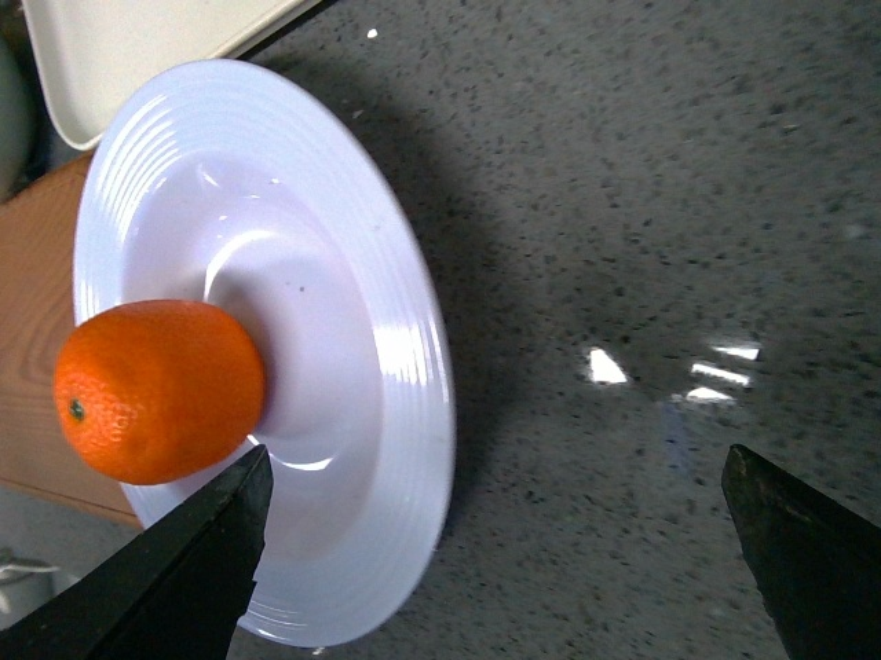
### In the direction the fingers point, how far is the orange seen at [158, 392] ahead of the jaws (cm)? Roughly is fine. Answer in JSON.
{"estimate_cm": 7}

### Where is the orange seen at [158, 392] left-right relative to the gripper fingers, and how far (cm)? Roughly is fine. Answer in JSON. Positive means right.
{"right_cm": -10}

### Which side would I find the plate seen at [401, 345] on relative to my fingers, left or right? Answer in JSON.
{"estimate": "left"}

